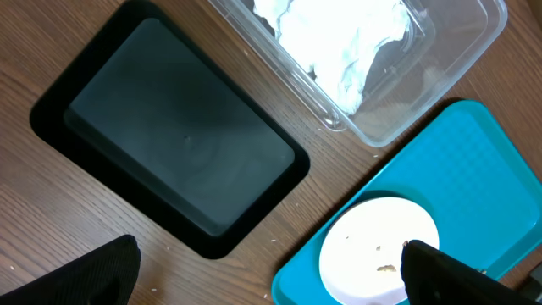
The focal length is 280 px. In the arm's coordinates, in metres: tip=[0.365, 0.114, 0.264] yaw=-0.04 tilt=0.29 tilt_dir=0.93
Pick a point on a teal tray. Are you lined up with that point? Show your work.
Teal tray: pixel (460, 172)
Where the gripper would land: (238, 134)
Error right in the picture: about 0.333 m
Error up in the picture: about -0.063 m
Picture right, in the arm's axes = (cos(yaw), sin(yaw)) = (cos(-0.04), sin(-0.04)) = (0.999, -0.040)
Picture up, in the arm's axes = (-sin(yaw), cos(yaw)) = (0.040, 0.999)
Move = error right * picture right + error up * picture up = 0.333 * (0.999, -0.040) + (-0.063) * (0.040, 0.999) = (0.330, -0.076) m
Target = tip + move = (0.365, 0.114) + (0.330, -0.076) = (0.695, 0.038) m
Distance to move = sqrt(0.330^2 + (-0.076)^2) = 0.339 m
Lined up (within 0.02 m)? 0.339 >= 0.02, so no
